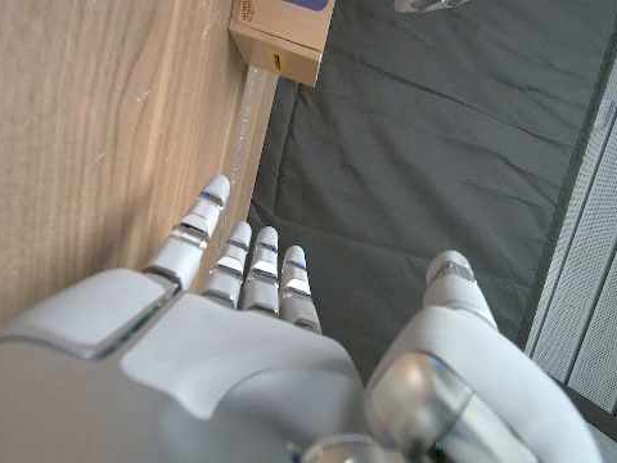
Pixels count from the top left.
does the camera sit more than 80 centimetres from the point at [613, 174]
Yes
